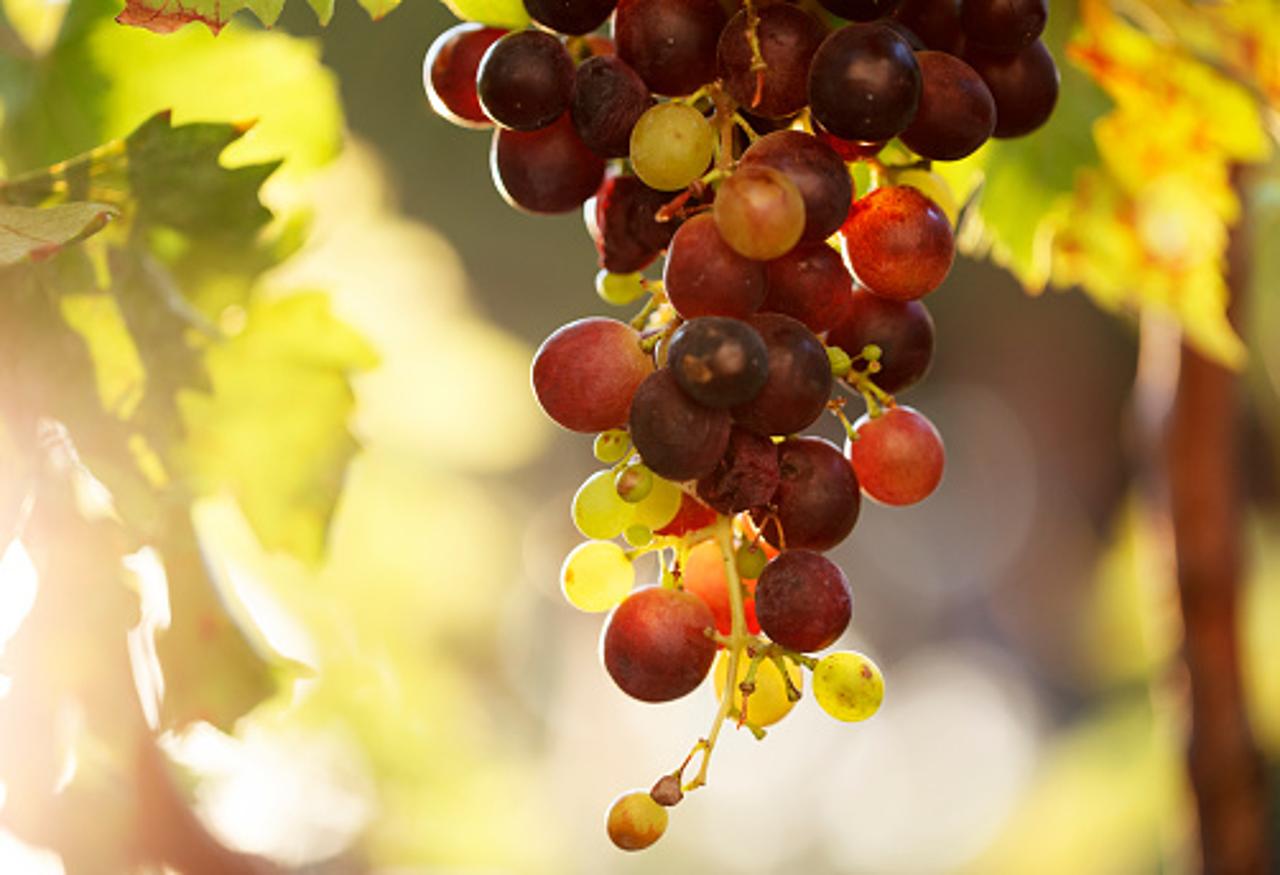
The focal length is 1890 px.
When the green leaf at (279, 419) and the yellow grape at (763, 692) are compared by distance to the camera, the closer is the yellow grape.
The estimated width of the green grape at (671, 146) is 1.2 centimetres.
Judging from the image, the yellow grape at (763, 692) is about 1.3 centimetres long.
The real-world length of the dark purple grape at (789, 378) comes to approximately 1.6 centimetres.
